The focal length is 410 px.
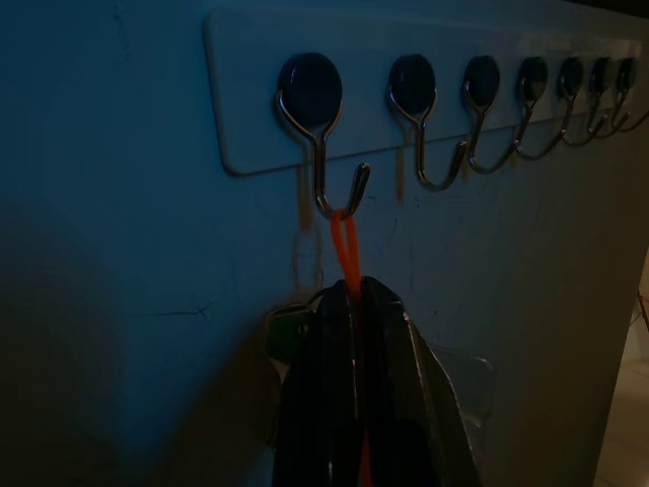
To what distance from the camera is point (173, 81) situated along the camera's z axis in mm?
85

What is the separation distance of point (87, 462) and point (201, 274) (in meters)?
0.05

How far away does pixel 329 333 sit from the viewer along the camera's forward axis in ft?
0.27

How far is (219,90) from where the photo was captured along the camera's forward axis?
9.1cm

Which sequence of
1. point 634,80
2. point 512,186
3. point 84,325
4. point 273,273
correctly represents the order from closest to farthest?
point 84,325
point 273,273
point 512,186
point 634,80

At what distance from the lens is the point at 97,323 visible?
87 millimetres

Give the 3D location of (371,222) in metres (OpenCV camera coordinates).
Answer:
(0.016, -0.007, 0.136)

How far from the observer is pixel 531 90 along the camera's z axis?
17.2 centimetres

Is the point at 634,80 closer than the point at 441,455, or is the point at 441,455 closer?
the point at 441,455

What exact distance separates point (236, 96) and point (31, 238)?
0.05 m

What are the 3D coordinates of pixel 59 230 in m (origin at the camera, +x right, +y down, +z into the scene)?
(-0.052, -0.003, 0.078)

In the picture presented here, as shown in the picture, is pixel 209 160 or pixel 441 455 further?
pixel 209 160

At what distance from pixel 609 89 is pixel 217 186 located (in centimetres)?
25.0

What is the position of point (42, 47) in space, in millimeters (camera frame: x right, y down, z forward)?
(-50, -35, 70)

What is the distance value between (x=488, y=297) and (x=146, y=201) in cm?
17.6

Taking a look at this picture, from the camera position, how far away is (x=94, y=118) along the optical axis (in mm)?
78

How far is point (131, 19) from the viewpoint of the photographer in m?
0.08

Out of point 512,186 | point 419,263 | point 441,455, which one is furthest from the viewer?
point 512,186

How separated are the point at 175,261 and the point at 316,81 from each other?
0.184ft

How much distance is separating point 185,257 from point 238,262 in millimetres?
15

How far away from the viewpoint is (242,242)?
10.6 cm

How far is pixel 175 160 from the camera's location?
89mm
